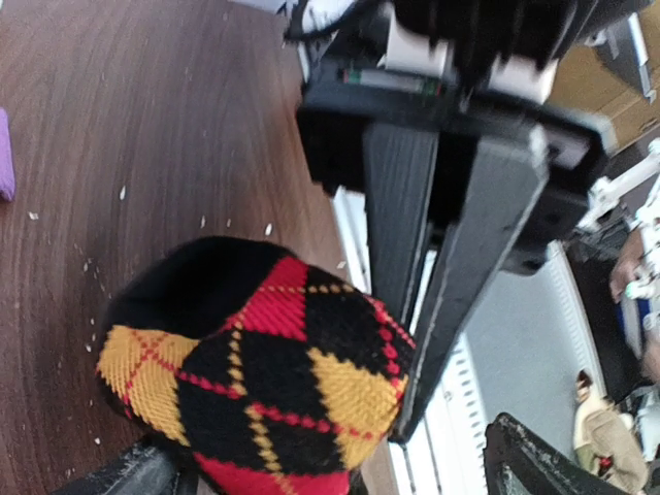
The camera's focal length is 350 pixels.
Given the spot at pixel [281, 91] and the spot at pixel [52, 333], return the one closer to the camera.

The spot at pixel [52, 333]

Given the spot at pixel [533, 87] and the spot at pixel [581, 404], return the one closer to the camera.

The spot at pixel [533, 87]

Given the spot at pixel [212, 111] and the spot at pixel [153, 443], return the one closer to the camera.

The spot at pixel [153, 443]

